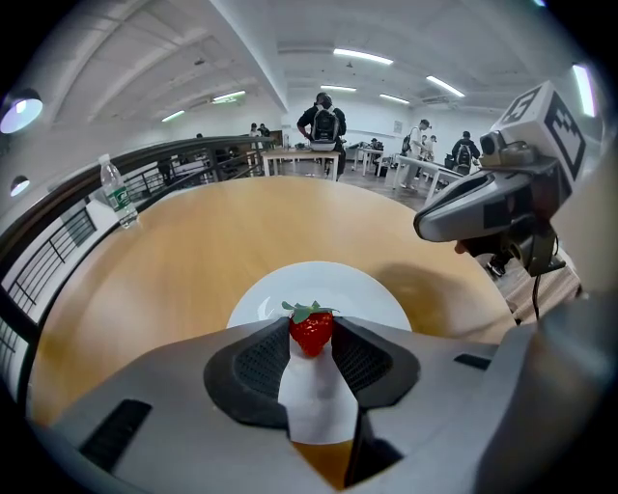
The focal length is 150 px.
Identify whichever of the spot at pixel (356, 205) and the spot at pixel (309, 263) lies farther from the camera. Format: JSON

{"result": "spot at pixel (356, 205)"}

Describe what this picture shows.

A wide-angle view from a gripper shows its jaws around a red strawberry above a white plate on a wooden table, with another gripper device at the right and people in a bright room behind.

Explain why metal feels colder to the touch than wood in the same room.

Metal conducts heat away from your skin faster than wood does, so it feels colder even at the same temperature.

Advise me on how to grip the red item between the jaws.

Close the jaws gently around its sides, using just enough force to hold it without squashing it.

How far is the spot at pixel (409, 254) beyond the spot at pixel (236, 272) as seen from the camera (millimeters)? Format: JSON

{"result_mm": 25}

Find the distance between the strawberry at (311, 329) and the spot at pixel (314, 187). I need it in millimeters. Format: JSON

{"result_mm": 396}

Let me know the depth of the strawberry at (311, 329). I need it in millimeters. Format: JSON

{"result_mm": 94}

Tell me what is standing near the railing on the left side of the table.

A clear plastic bottle with a green label is standing near the railing.

